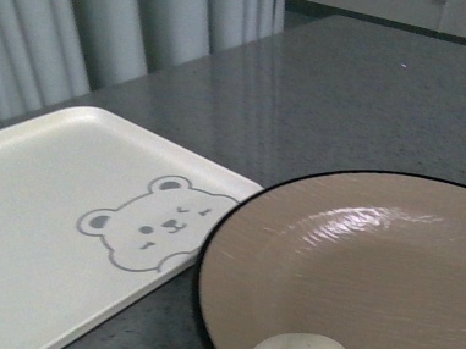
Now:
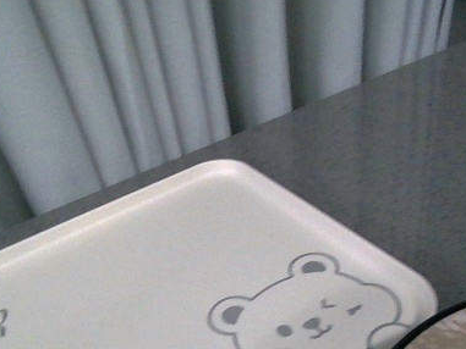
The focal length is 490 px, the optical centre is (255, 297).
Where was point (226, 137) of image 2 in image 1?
[86, 93]
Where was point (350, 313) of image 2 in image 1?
[201, 214]
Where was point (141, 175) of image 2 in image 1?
[1, 122]
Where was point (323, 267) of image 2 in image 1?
[178, 185]
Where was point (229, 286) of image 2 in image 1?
[95, 201]
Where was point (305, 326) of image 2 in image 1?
[163, 225]
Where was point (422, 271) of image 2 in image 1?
[259, 185]
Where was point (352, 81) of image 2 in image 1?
[202, 52]
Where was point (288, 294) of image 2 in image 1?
[148, 205]
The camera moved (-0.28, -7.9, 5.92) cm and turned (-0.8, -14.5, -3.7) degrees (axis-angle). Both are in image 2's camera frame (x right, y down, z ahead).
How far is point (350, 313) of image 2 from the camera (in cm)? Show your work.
Match in image 1: (201, 214)
Lens distortion: small
Corrected for the turn = (201, 214) rotated by (0.8, 14.5, 3.7) degrees = (331, 207)
Parallax in y = 207 - 313 = -106 px
Pixels from centre = 207 - 297 = -90 px
Depth = (focal length × move down - pixels from centre × move ahead) / parallax = (490 × (-7.9) - (-90) × 5.92) / (-106) = (-3871 - (-532.8)) / (-106) = -3338.2 / (-106) = 31.5 cm
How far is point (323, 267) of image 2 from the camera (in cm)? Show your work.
Match in image 1: (178, 185)
Lens distortion: small
Corrected for the turn = (178, 185) rotated by (0.8, 14.5, 3.7) degrees = (310, 178)
Parallax in y = 178 - 267 = -89 px
Pixels from centre = 178 - 297 = -119 px
Depth = (focal length × move down - pixels from centre × move ahead) / parallax = (490 × (-7.9) - (-119) × 5.92) / (-89) = (-3871 - (-704.48)) / (-89) = -3166.52 / (-89) = 35.6 cm
